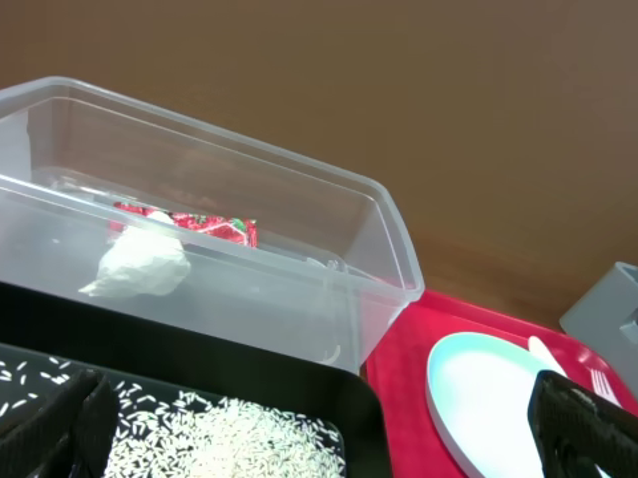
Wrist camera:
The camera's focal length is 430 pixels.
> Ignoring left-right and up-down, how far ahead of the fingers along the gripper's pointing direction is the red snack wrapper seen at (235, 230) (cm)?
Around 30.9 centimeters
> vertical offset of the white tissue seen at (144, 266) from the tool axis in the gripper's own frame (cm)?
Down: 5.5 centimeters
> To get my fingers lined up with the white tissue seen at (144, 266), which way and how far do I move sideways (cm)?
Left: 10.7 centimeters
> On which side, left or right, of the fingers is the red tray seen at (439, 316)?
Right
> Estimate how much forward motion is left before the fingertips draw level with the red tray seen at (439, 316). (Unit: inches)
Around 12.0 inches
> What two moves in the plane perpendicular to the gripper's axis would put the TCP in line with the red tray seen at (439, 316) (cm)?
Right: 12.2 centimeters / down: 20.1 centimeters
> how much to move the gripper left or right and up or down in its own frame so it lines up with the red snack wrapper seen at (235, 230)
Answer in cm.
Left: 8.6 centimeters / down: 10.3 centimeters
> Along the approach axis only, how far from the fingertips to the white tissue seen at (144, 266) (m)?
Around 0.153 meters
